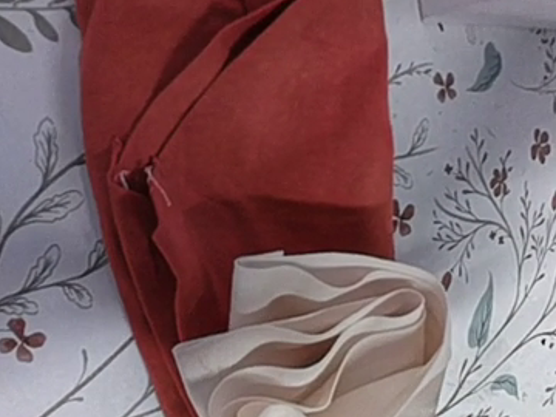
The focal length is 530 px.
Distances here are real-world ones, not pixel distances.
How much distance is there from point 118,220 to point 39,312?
3.4 centimetres

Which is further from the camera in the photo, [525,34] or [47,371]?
[525,34]

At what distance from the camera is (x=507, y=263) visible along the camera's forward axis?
0.21 meters

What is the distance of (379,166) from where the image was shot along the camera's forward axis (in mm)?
154

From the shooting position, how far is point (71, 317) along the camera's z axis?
13.3cm

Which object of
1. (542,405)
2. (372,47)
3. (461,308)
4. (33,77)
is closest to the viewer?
(33,77)

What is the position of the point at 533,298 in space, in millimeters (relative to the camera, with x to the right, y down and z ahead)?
(120, 44, 226)

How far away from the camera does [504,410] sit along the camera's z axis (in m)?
0.22

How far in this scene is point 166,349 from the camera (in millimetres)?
138

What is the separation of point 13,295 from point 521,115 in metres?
0.21

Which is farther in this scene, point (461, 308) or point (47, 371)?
point (461, 308)

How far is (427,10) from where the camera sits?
0.18m

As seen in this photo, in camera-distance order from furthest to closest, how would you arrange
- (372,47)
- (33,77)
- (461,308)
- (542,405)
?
(542,405)
(461,308)
(372,47)
(33,77)

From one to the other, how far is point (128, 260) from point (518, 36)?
0.19 metres

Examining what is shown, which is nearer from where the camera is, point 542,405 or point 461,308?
point 461,308

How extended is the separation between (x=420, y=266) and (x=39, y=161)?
134 mm

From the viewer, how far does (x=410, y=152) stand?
182 mm

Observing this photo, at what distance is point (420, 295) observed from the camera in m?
0.13

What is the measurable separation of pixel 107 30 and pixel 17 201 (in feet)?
0.16

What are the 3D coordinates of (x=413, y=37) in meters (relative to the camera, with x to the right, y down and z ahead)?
(0.049, -0.062, 0.181)

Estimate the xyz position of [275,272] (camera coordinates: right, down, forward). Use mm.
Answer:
(-1, 15, 125)

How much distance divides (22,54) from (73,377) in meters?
0.09

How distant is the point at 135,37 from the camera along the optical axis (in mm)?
122
